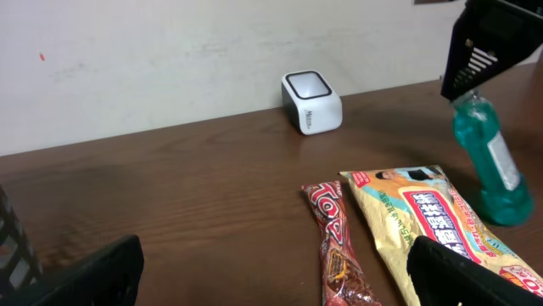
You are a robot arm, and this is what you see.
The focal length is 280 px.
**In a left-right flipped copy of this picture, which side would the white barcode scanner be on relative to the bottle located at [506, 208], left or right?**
Right

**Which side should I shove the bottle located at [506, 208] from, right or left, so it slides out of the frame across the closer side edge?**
Left

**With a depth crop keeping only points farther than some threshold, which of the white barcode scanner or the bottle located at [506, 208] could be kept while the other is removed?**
The white barcode scanner

